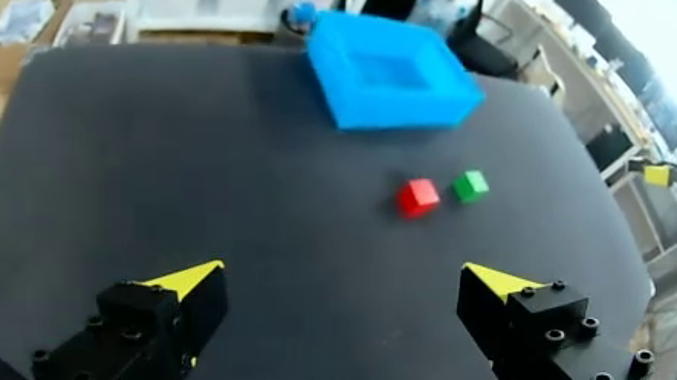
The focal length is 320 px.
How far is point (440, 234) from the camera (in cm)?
35.4
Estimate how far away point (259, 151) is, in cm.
33.1
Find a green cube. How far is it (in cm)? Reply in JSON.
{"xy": [469, 186], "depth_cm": 38.9}
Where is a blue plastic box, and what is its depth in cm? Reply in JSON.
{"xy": [387, 74], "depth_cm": 51.1}
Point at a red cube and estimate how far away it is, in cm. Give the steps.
Pixel: (417, 199)
Endpoints: (398, 206), (434, 189)
Size in the image = sqrt((434 - 398)^2 + (206 - 189)^2) = 40 px
Actual size: about 4.4 cm
Depth = focal length * actual size / size in the image = 320 * 4.4 / 40 = 35.2 cm
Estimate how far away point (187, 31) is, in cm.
139.8
